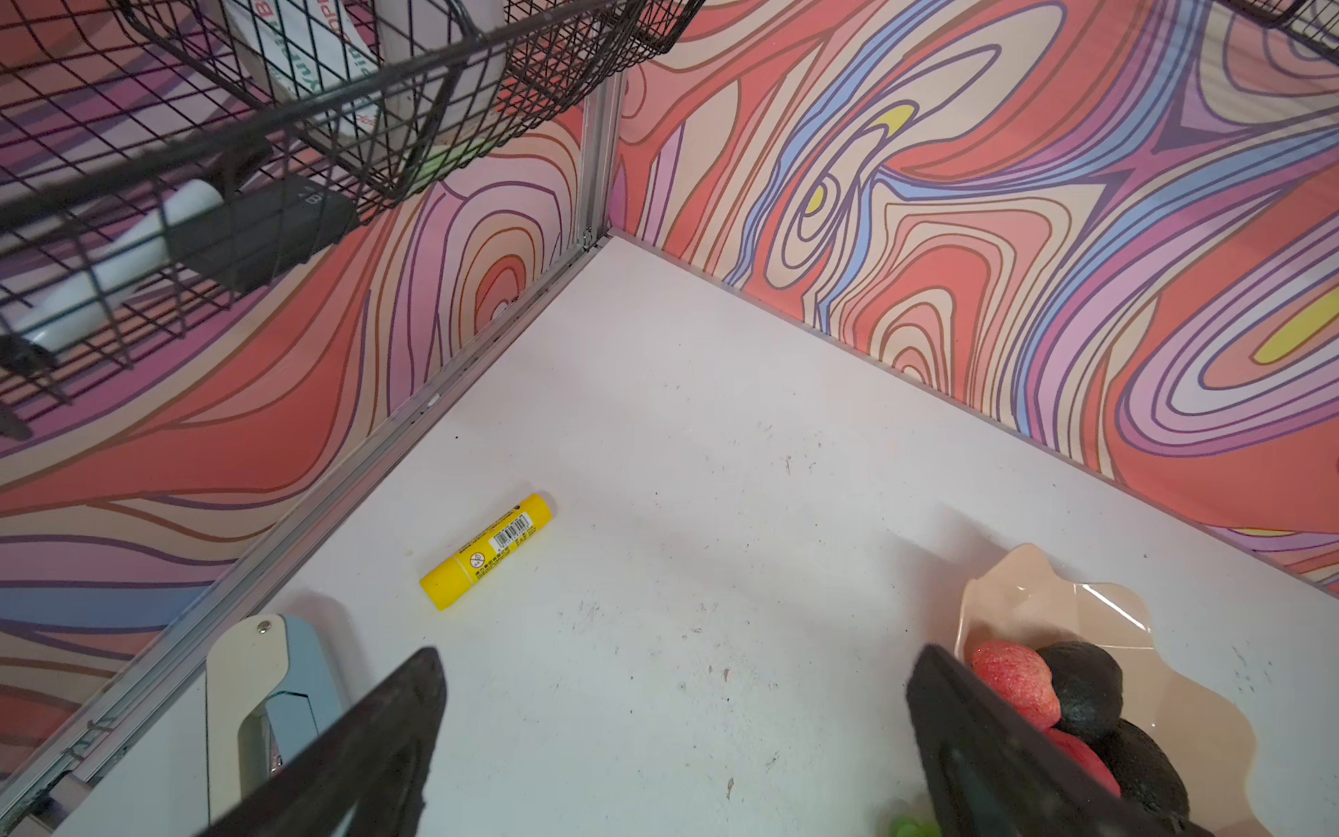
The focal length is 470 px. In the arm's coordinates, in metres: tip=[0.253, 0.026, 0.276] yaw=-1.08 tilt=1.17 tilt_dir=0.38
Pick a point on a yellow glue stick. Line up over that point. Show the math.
Yellow glue stick: at (523, 521)
Spot straight below the gripper: (558, 782)
Gap right in the picture ≈ -0.051 m
Gap up in the picture ≈ 0.149 m
Picture right, in the arm's axes = (cos(yaw), sin(yaw)) = (cos(-1.08), sin(-1.08)) = (0.471, -0.882)
Picture up, in the arm's axes = (-sin(yaw), cos(yaw)) = (0.882, 0.471)
Move = gap right × picture right + gap up × picture up = -0.051 × (0.471, -0.882) + 0.149 × (0.882, 0.471) = (0.107, 0.115) m
Goal = tip + move = (0.253, 0.026) + (0.107, 0.115) = (0.360, 0.141) m
Distance to move = √(0.107² + 0.115²) = 0.157 m
Already lined up (within 0.02 m)? 0.157 ≥ 0.02, so no
